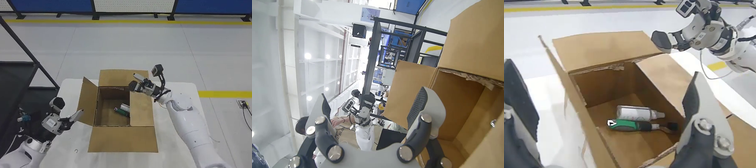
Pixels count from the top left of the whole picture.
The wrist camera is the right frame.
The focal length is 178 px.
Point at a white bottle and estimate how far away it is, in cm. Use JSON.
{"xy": [638, 113], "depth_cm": 49.2}
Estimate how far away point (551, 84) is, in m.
0.565
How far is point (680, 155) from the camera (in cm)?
7.3
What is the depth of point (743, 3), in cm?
484.3
